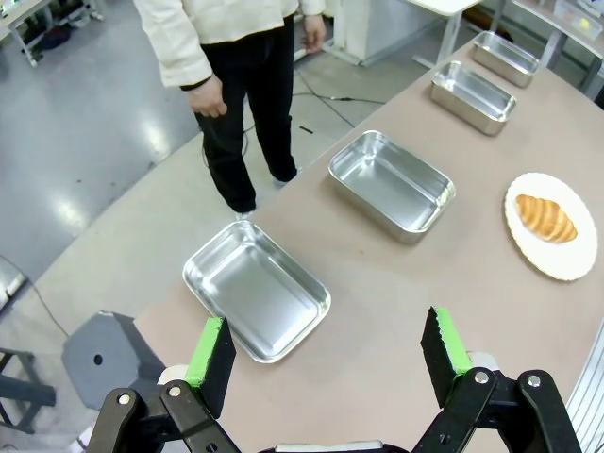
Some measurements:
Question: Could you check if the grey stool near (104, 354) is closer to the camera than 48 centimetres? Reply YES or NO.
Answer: NO

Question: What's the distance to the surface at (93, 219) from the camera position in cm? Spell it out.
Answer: one hundred sixty centimetres

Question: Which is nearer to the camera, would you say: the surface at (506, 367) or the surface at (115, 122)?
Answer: the surface at (506, 367)

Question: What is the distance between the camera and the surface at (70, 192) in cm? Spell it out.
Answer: one hundred sixty-nine centimetres

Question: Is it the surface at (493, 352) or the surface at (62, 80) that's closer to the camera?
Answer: the surface at (493, 352)

